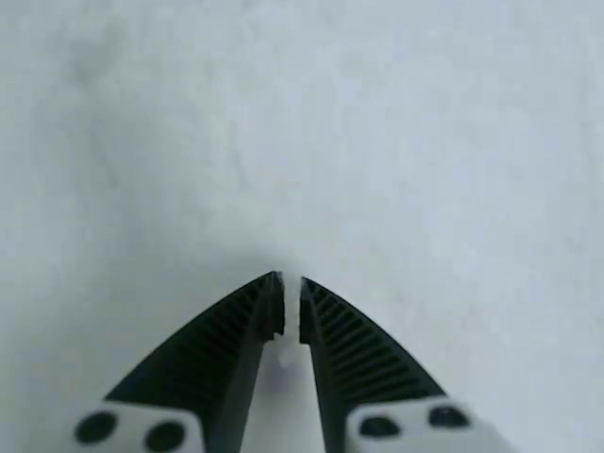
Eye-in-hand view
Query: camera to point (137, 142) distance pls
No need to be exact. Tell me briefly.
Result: 15 centimeters or so.
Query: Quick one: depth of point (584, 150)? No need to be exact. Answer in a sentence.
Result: Point (584, 150) sits about 13 centimeters away.
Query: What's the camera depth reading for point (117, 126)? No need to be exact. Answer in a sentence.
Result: It's roughly 15 centimeters from the lens.
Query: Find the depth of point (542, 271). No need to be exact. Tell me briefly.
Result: Somewhere near 13 centimeters.
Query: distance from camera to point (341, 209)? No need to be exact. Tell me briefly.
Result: Close to 14 centimeters.
